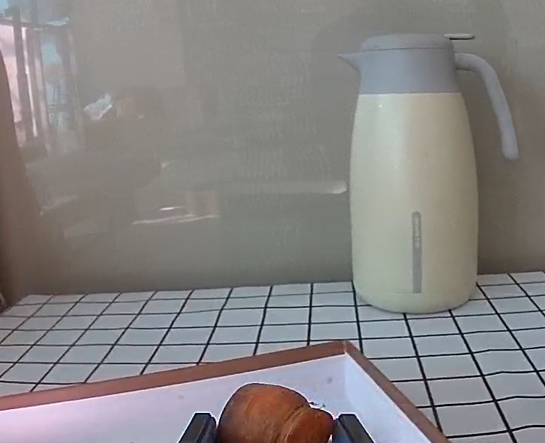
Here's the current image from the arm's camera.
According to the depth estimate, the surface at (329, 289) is 63 centimeters from the camera.
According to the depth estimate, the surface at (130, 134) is 67 centimeters from the camera.
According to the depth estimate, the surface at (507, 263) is 65 centimeters from the camera.
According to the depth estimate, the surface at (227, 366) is 37 centimeters from the camera.
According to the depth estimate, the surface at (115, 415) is 35 centimeters from the camera.
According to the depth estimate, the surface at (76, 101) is 67 centimeters from the camera.
